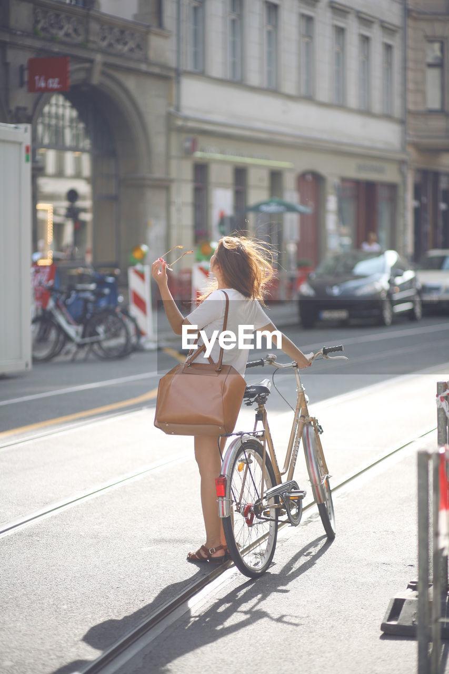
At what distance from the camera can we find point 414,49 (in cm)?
3806

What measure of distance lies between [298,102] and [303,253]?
4.58m

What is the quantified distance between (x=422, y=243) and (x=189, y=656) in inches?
1478

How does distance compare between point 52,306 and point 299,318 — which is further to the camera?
point 299,318

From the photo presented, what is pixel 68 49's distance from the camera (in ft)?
69.8

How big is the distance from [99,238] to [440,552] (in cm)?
2179

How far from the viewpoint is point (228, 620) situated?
438 centimetres

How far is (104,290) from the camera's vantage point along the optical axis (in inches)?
660

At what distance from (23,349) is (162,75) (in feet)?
45.1

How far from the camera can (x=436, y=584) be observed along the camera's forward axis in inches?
140

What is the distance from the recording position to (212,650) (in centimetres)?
402

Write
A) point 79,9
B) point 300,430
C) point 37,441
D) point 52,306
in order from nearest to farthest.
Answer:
point 300,430 < point 37,441 < point 52,306 < point 79,9

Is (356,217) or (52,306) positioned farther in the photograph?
(356,217)

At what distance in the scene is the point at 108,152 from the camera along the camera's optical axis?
79.8ft

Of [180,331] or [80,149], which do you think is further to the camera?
[80,149]

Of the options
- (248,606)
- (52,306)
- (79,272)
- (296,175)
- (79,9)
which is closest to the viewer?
(248,606)

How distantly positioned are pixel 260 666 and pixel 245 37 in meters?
25.9

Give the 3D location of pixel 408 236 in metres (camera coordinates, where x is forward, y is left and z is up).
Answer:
(38.41, -6.98, 3.80)

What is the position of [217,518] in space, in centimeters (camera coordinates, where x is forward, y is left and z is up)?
(508, 3, -91)

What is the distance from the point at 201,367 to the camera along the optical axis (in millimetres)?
4898

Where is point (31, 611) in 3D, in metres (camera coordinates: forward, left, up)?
(4.47, 0.85, -1.21)

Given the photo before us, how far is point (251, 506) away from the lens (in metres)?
4.96

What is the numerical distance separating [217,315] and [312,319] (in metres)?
16.2
